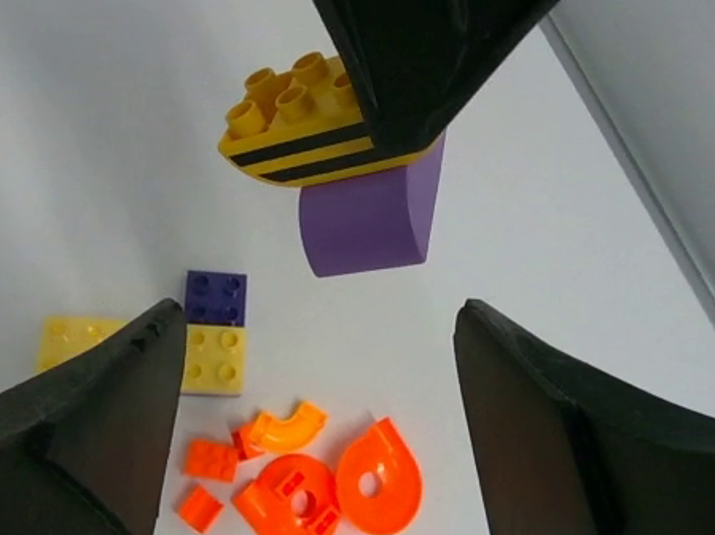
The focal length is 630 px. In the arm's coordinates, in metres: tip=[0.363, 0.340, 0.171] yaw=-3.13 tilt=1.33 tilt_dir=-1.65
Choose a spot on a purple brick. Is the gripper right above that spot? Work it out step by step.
Purple brick: pixel (215, 293)
Going straight down, the gripper lands at: (184, 431)
Gap right in the image ~ 0.008 m
Gap up in the image ~ 0.068 m
Image right, in the arm's axes = (cos(yaw), sin(yaw)) = (cos(-3.13), sin(-3.13)) = (-1.000, -0.012)
Image up, in the arm's axes = (-sin(yaw), cos(yaw)) = (0.012, -1.000)
Move = gap right * image right + gap up * image up = 0.008 * (-1.000, -0.012) + 0.068 * (0.012, -1.000) = (-0.007, -0.068) m
Goal = tip + move = (0.363, 0.340) + (-0.007, -0.068) = (0.356, 0.272) m
Length of the move = sqrt((-0.007)**2 + (-0.068)**2) = 0.068 m
Lined up (within 0.02 m)? 0.068 >= 0.02, so no
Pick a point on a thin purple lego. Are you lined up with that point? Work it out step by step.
Thin purple lego: pixel (363, 222)
Going straight down, the gripper lands at: (184, 431)
Gap right in the image ~ 0.008 m
Gap up in the image ~ 0.024 m
Image right, in the arm's axes = (cos(yaw), sin(yaw)) = (cos(-3.13), sin(-3.13)) = (-1.000, -0.012)
Image up, in the arm's axes = (-sin(yaw), cos(yaw)) = (0.012, -1.000)
Move = gap right * image right + gap up * image up = 0.008 * (-1.000, -0.012) + 0.024 * (0.012, -1.000) = (-0.008, -0.024) m
Goal = tip + move = (0.363, 0.340) + (-0.008, -0.024) = (0.355, 0.316) m
Length of the move = sqrt((-0.008)**2 + (-0.024)**2) = 0.025 m
Lined up (within 0.02 m)? 0.025 >= 0.02, so no
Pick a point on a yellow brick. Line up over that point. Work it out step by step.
Yellow brick: pixel (215, 349)
Going straight down, the gripper lands at: (184, 431)
Gap right in the image ~ 0.008 m
Gap up in the image ~ 0.037 m
Image right, in the arm's axes = (cos(yaw), sin(yaw)) = (cos(-3.13), sin(-3.13)) = (-1.000, -0.012)
Image up, in the arm's axes = (-sin(yaw), cos(yaw)) = (0.012, -1.000)
Move = gap right * image right + gap up * image up = 0.008 * (-1.000, -0.012) + 0.037 * (0.012, -1.000) = (-0.008, -0.037) m
Goal = tip + move = (0.363, 0.340) + (-0.008, -0.037) = (0.355, 0.303) m
Length of the move = sqrt((-0.008)**2 + (-0.037)**2) = 0.038 m
Lined up before the move (within 0.02 m)? 0.038 >= 0.02, so no
